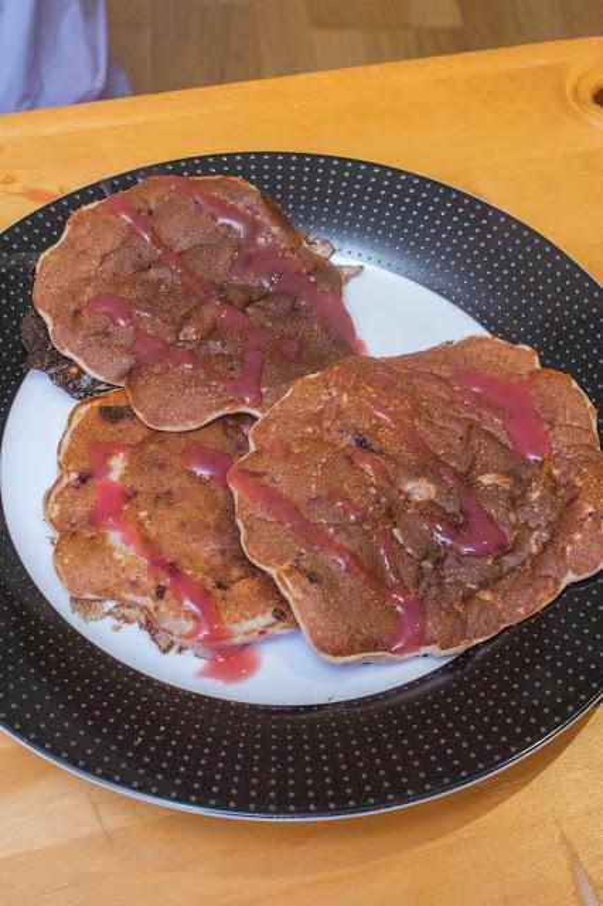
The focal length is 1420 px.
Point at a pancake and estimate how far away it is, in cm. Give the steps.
Position in the image: (193, 300)
Edges: (37, 272), (351, 329)
Span in the image = √((351 - 37)² + (329 - 272)²) = 319 px
Real span ≈ 13.0 cm
Distance = focal length × real span / span in the image = 1420 × 13.0 / 319 = 57.9 cm
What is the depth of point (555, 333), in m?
0.60
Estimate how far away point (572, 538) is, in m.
0.53
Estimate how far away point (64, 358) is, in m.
0.58
